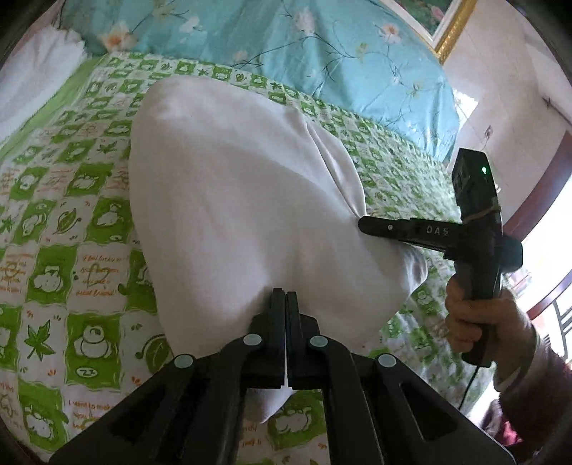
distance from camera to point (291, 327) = 9 cm
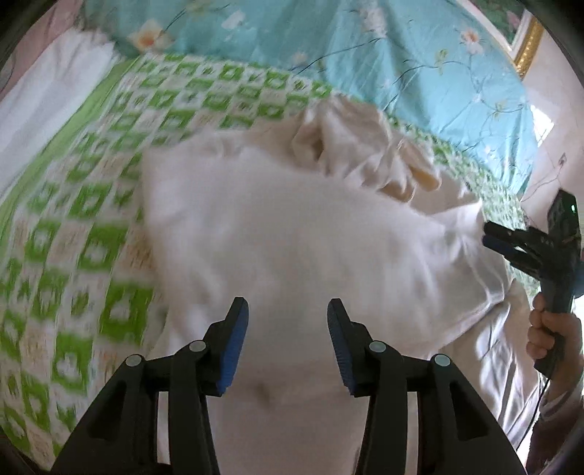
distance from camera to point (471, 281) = 24 cm
